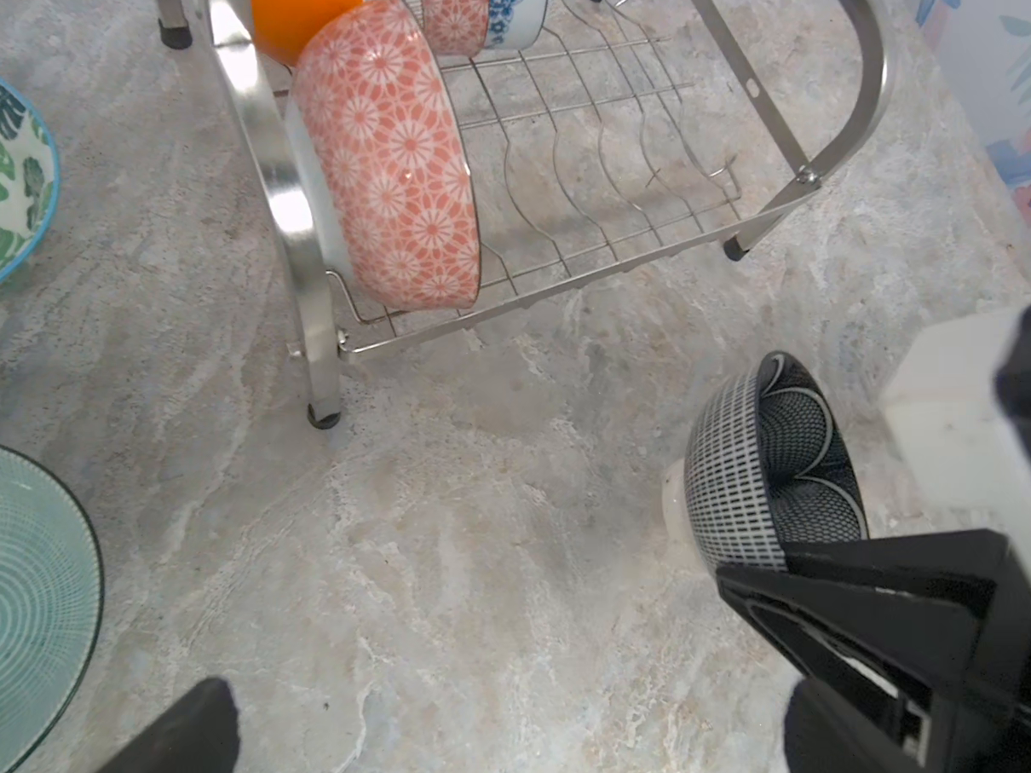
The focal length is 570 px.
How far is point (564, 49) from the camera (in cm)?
43.1
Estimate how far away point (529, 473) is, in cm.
31.8
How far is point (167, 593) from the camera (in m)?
0.25
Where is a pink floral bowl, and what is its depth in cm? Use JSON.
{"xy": [368, 88], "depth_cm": 18.6}
